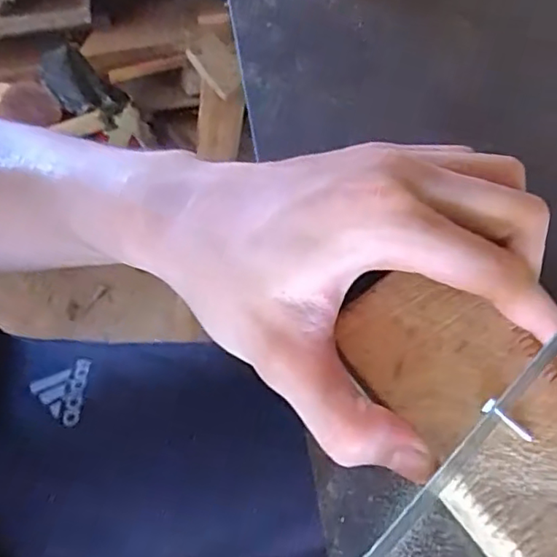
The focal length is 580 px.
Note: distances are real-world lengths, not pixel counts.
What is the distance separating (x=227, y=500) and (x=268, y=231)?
0.238 m

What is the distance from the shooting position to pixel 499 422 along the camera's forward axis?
0.165 metres

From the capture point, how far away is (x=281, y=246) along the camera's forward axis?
18.2 cm

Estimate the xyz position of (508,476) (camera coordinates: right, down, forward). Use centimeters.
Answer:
(6.8, 5.8, 16.0)

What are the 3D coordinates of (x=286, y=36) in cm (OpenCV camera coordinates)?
(0.7, -12.7, 30.6)

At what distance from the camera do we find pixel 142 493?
0.365m

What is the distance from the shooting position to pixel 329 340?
18.4 cm

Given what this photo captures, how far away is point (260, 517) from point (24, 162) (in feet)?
0.788

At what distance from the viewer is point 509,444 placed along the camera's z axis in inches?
6.46

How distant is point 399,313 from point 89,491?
0.255 meters

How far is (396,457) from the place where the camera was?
167mm

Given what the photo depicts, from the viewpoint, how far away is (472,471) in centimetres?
16.3

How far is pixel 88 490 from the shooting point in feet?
1.188

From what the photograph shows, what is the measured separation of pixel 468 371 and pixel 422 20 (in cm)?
21.8

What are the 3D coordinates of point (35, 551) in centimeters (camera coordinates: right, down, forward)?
(-13.2, 15.4, 34.8)

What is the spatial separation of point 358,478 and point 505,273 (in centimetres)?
8.5

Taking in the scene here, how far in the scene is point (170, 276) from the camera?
21.4 cm
